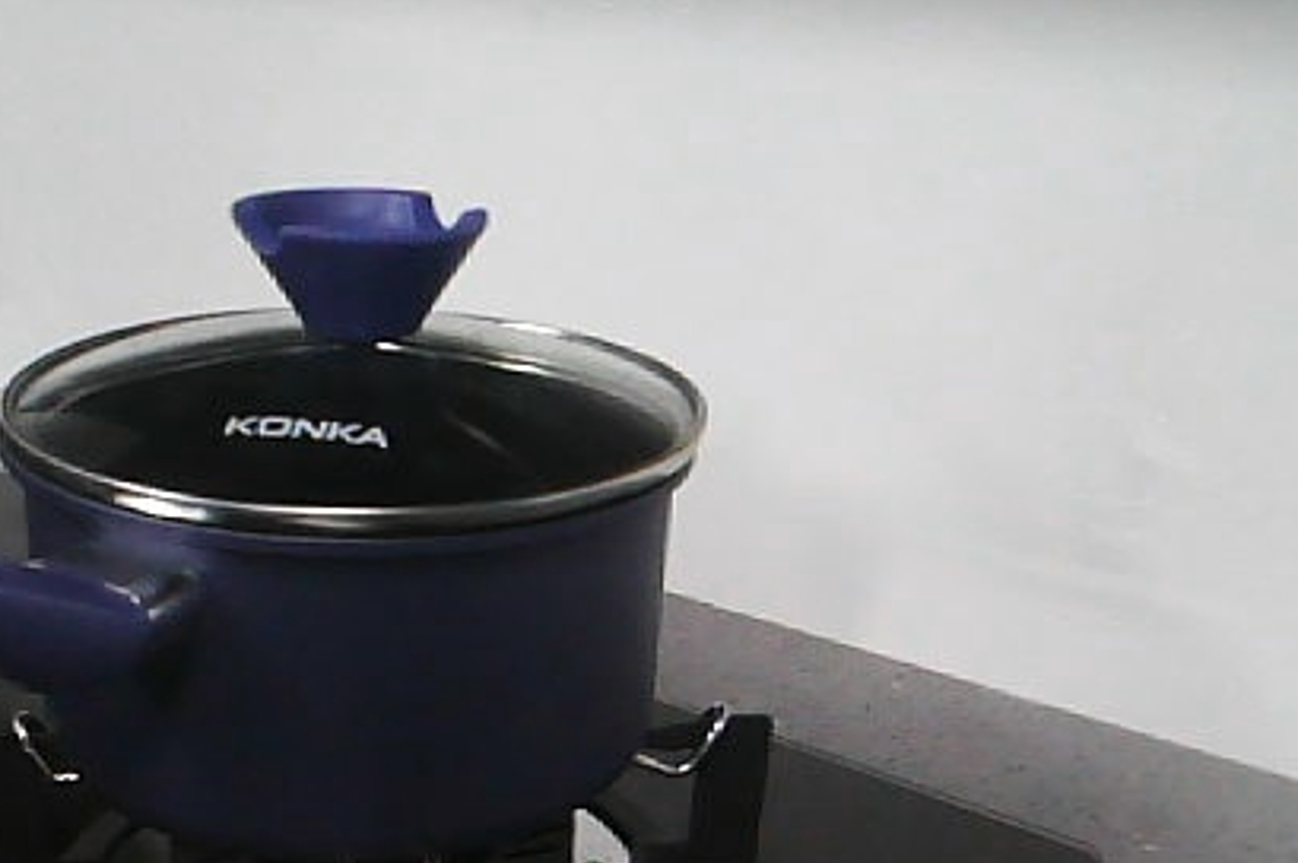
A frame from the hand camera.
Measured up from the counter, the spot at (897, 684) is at 0.000 m.
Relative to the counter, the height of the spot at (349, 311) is 0.175 m.
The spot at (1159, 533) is 0.074 m above the counter.
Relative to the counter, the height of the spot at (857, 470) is 0.072 m.
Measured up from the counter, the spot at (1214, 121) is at 0.214 m.
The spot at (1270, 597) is 0.060 m above the counter.
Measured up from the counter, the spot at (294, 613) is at 0.131 m.
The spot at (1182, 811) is 0.000 m above the counter.
